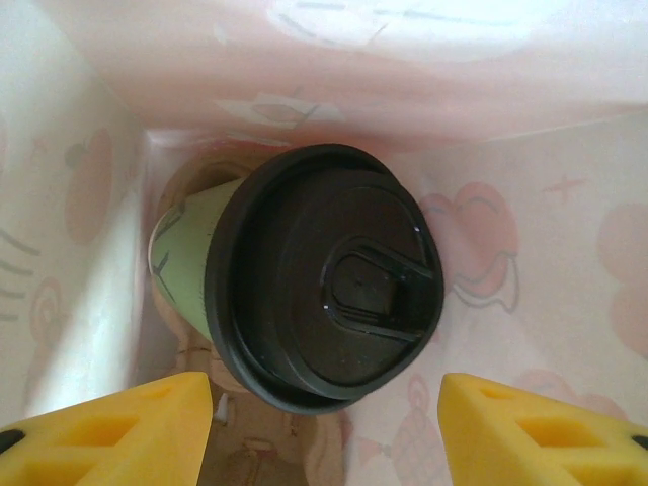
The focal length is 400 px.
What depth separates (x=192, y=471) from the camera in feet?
0.273

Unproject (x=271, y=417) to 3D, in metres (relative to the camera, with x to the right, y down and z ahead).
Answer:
(-0.032, 0.116, 0.266)

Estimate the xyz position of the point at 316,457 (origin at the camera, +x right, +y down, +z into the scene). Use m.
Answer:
(-0.001, 0.112, 0.209)

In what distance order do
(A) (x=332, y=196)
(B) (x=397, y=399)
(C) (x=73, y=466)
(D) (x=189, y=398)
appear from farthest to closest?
1. (B) (x=397, y=399)
2. (A) (x=332, y=196)
3. (D) (x=189, y=398)
4. (C) (x=73, y=466)

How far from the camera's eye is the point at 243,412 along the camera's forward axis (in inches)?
10.23

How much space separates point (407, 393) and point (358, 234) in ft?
0.261

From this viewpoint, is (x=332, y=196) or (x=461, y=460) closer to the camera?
(x=461, y=460)

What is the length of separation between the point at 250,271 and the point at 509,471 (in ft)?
0.241

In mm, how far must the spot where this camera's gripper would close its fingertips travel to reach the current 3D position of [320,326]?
24

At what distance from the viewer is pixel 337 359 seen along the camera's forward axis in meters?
0.119

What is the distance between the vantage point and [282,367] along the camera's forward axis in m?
0.110

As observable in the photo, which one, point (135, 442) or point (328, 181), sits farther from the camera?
point (328, 181)

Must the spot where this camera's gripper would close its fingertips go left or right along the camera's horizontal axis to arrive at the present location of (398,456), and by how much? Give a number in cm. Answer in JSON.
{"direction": "right", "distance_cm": 3.2}

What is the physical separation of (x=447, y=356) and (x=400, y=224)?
0.163 ft

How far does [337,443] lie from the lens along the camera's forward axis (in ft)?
0.673

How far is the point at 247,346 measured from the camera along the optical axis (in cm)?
11.2

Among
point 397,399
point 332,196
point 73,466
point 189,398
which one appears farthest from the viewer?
point 397,399

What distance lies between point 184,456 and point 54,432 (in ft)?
0.080

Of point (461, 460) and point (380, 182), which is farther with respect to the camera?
point (380, 182)

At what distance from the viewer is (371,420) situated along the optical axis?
0.186 m

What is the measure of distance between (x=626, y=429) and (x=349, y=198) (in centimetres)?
7.9

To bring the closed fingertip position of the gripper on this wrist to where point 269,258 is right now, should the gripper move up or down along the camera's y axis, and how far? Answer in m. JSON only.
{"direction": "up", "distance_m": 0.031}

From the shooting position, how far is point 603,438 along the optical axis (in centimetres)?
6.2

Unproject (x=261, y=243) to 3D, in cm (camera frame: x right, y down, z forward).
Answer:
(-1.6, 0.0, 10.9)

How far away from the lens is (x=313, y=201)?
110mm

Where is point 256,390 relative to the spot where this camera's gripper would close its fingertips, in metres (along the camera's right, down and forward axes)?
(-0.019, 0.008, 0.021)

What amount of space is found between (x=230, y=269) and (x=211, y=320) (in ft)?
0.050
